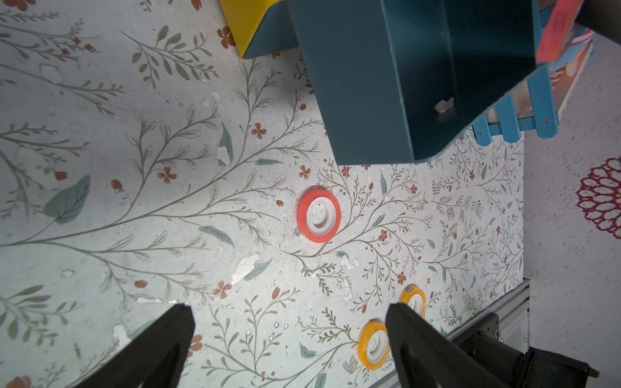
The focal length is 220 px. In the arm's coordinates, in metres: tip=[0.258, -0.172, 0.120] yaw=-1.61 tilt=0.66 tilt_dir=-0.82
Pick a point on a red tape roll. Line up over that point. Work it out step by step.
Red tape roll: pixel (320, 233)
Spot straight below the gripper: (233, 249)
Offset right in the picture ~ 0.094 m
Offset up in the picture ~ 0.005 m
Picture right, in the arm's axes = (cos(yaw), sin(yaw)) = (cos(-1.61), sin(-1.61)) = (-0.039, -0.999)
Picture up, in the arm's axes = (-sin(yaw), cos(yaw)) = (0.999, -0.039)
Move = offset right * picture right + offset up * picture up = 0.094 * (-0.039, -0.999) + 0.005 * (0.999, -0.039) = (0.001, -0.094) m
New position = tip + move = (0.258, -0.172) + (0.001, -0.094) = (0.259, -0.266) m
Distance to move = sqrt(0.001**2 + (-0.094)**2) = 0.094 m
Lined up before the move (within 0.02 m)? 0.094 >= 0.02, so no
